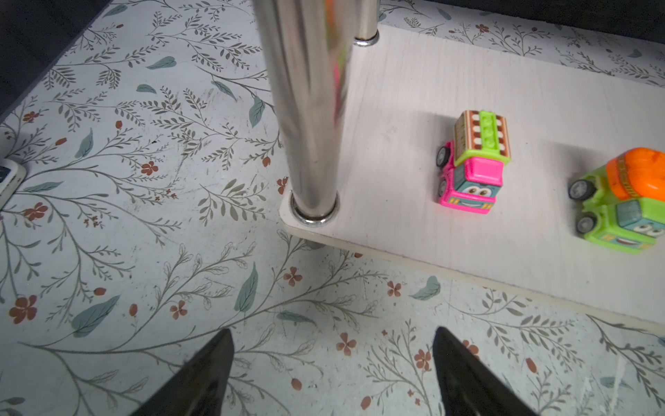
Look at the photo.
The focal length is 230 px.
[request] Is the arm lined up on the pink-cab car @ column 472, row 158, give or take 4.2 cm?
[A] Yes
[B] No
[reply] B
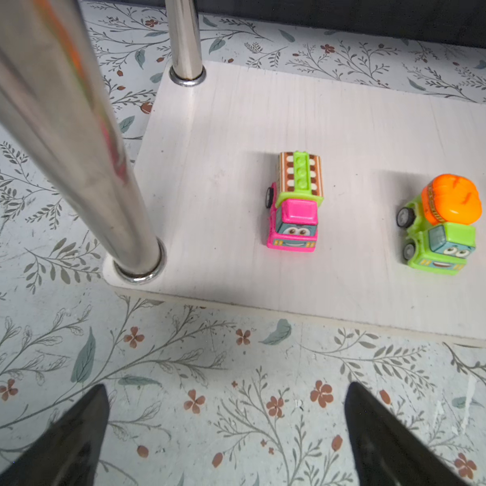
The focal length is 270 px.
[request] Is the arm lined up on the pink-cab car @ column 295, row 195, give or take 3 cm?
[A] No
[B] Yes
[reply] A
